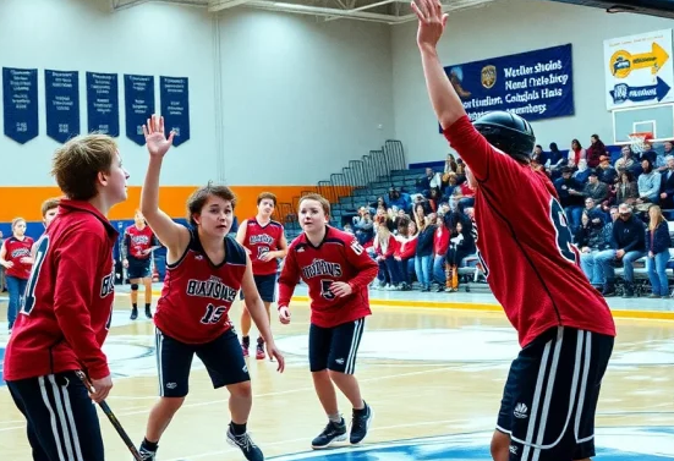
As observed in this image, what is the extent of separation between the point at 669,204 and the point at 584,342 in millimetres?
17836

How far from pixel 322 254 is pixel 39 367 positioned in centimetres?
339

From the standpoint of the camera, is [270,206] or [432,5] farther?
[270,206]

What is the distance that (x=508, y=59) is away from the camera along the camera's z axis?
2983cm

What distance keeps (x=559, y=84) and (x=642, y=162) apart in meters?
7.71

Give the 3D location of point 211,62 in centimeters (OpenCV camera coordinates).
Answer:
(-368, -490, 2989)

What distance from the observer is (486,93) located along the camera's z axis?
99.9 feet

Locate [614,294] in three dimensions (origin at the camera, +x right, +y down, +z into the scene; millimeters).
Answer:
(5028, 1152, 18884)

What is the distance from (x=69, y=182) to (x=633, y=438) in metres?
4.41

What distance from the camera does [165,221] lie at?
5.64 m

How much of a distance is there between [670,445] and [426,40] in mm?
3897

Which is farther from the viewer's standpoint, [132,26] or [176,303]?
[132,26]

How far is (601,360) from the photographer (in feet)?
12.6

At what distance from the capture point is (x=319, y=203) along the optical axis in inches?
284

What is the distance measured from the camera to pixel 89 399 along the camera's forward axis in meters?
4.04

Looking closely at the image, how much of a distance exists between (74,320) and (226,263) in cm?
222

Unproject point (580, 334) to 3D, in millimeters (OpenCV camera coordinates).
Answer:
(891, 381, 3814)

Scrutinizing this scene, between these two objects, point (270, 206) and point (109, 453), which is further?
point (270, 206)

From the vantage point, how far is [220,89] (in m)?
30.1

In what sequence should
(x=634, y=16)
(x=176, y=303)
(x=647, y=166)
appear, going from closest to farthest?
(x=176, y=303)
(x=647, y=166)
(x=634, y=16)

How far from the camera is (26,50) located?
26.6m

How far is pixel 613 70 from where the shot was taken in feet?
88.6

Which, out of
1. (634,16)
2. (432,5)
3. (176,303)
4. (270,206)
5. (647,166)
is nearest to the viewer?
(432,5)
